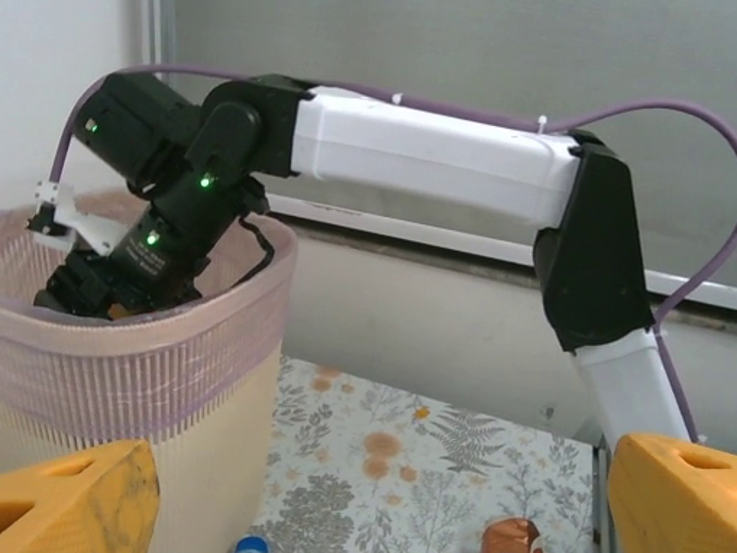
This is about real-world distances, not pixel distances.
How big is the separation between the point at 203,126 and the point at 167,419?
0.663 ft

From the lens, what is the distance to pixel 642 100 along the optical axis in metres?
0.668

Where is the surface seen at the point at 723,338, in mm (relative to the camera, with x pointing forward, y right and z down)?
(771, 483, 84)

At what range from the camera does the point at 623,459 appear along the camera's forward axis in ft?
0.295

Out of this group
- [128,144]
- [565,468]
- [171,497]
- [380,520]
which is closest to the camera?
[128,144]

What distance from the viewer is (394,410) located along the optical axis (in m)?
0.782

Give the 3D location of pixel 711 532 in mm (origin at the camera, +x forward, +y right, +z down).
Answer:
(67, 40, 30)

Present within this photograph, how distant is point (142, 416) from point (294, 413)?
38.2 cm

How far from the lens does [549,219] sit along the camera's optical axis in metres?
0.355

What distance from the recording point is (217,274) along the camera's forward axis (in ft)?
1.943

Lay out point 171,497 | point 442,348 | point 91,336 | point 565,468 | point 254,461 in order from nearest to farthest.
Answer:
point 91,336 < point 171,497 < point 254,461 < point 565,468 < point 442,348

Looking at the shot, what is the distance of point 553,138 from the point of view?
35.9cm

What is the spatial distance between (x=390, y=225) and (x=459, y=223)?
0.105 metres

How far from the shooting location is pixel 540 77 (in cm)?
71.5

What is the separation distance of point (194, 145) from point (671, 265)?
0.645 metres

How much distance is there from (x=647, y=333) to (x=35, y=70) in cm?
74.0

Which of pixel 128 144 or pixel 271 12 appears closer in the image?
pixel 128 144

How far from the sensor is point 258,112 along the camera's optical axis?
0.360m

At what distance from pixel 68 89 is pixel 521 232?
649 millimetres

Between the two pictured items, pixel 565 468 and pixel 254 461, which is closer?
pixel 254 461

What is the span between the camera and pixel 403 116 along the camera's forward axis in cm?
34.9

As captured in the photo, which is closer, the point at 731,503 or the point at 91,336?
the point at 731,503

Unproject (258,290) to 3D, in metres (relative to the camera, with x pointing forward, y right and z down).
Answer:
(0.440, -0.084, 0.010)
